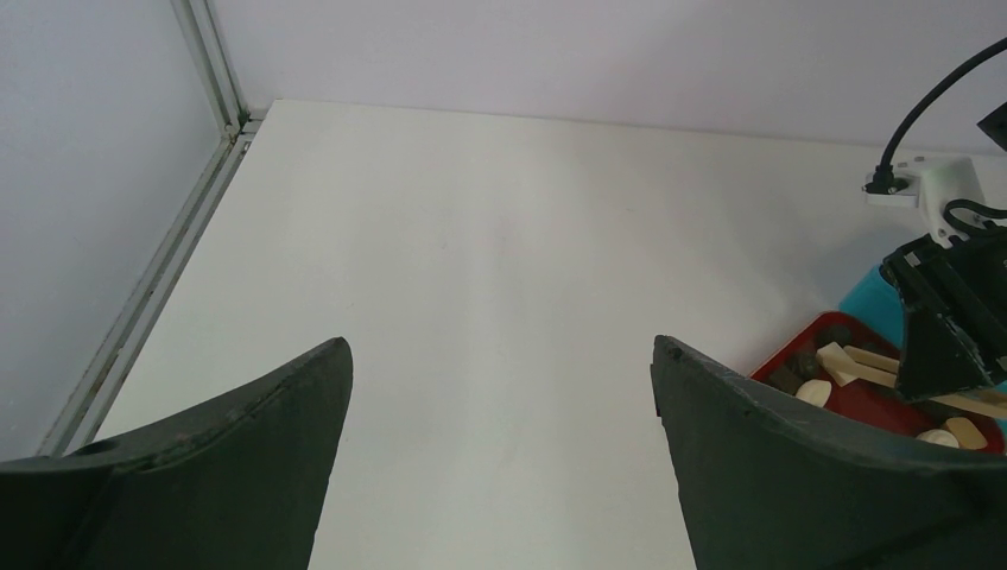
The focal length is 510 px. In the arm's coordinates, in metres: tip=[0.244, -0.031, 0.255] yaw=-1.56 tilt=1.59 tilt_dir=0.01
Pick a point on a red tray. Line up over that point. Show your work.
Red tray: at (861, 403)
Spot straight below the gripper: (470, 560)
Error right in the picture ≈ 0.336 m
Error up in the picture ≈ 0.128 m
Picture right, in the arm's axes = (cos(yaw), sin(yaw)) = (cos(-1.56), sin(-1.56)) = (0.011, -1.000)
Picture up, in the arm's axes = (-sin(yaw), cos(yaw)) = (1.000, 0.011)
Move = error right · picture right + error up · picture up = 0.336 · (0.011, -1.000) + 0.128 · (1.000, 0.011) = (0.132, -0.335) m
New position = tip + move = (0.244, -0.031) + (0.132, -0.335) = (0.376, -0.366) m
Distance to move = √(0.132² + (-0.335)²) = 0.360 m
Already lined up (within 0.02 m)? 0.360 ≥ 0.02, so no
